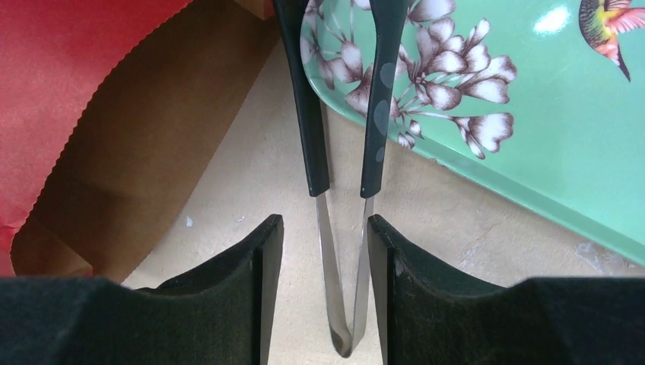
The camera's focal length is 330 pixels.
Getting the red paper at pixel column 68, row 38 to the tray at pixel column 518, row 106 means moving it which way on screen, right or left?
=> Right.
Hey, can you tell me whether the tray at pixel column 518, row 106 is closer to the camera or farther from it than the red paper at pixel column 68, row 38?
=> Farther.
